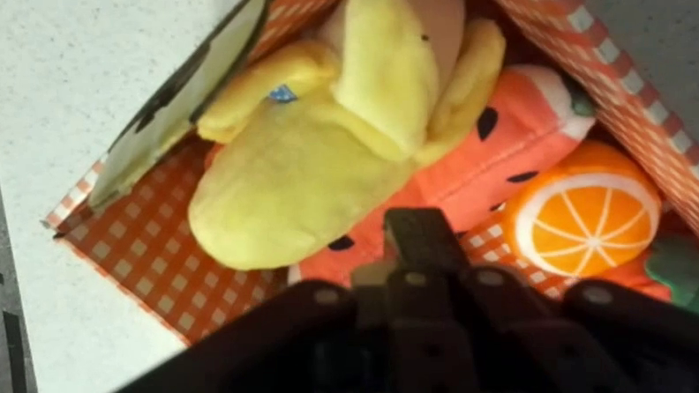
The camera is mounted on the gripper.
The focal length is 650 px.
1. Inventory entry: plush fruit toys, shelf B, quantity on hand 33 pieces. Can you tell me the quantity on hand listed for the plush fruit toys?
The entry lists 33 pieces on hand.
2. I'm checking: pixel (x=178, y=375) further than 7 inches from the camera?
no
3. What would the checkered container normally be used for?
It is normally used for holding and carrying things.
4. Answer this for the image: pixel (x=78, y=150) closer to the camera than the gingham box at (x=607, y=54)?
no
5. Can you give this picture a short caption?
Fruit plush toys in a checkered box
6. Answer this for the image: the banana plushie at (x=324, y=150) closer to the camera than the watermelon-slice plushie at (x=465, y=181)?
yes
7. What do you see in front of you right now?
I see a red-and-white checkered box on a pale speckled surface, holding soft fruit-themed toys such as a yellow one, a watermelon one and an orange one, with my dark gripper in the foreground.
